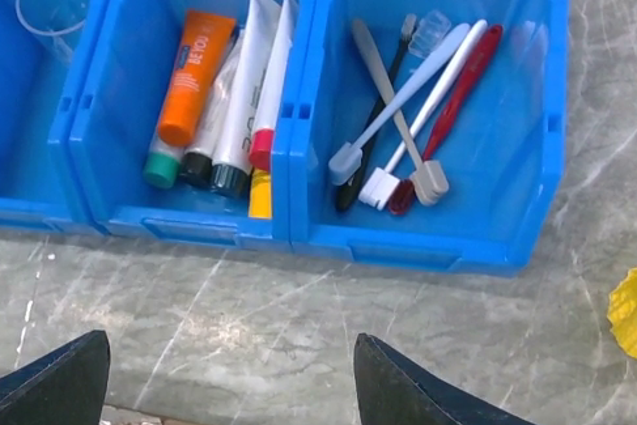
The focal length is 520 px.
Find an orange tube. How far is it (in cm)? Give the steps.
Location: (206, 37)
Edges: (174, 72), (211, 85)
Span in pixels = √((211 - 174)² + (85 - 72)²) = 39 px
Real span ≈ 3.2 cm
Distance from the camera = focal length · real span / span in pixels = 520 · 3.2 / 39 = 42.7 cm
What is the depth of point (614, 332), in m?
0.34
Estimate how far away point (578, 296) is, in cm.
36.3
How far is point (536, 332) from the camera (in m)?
0.36
